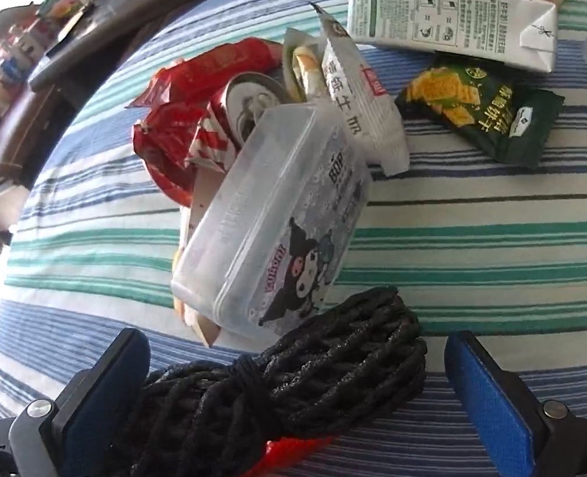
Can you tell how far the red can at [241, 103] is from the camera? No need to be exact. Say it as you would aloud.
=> Fifteen centimetres
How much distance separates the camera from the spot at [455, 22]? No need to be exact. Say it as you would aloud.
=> Fifteen centimetres
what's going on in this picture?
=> a gripper with blue pads is over a striped cloth holding a bundle of black cord, a clear plastic box, a can, a carton and some snack wrappers.
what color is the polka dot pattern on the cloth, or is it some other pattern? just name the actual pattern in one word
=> stripes
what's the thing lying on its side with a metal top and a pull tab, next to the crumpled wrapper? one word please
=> can
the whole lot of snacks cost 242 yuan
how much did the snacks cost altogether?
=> the snacks cost 242 yuan altogether.
